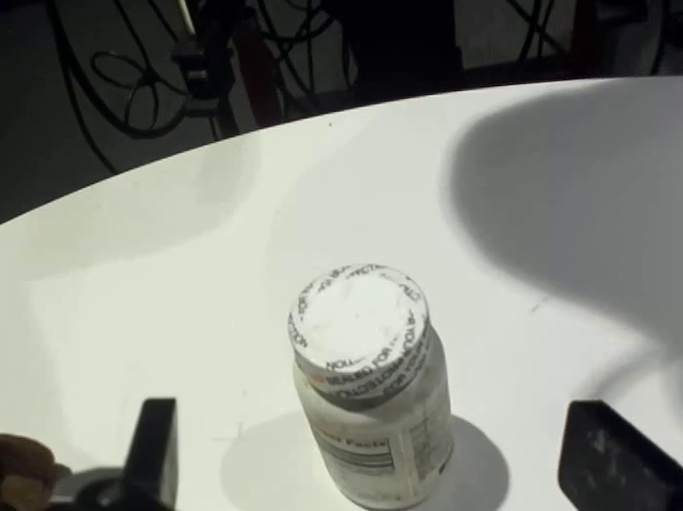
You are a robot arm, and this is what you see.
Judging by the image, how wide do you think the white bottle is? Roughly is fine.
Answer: 4 cm
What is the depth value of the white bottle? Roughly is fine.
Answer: 21 cm
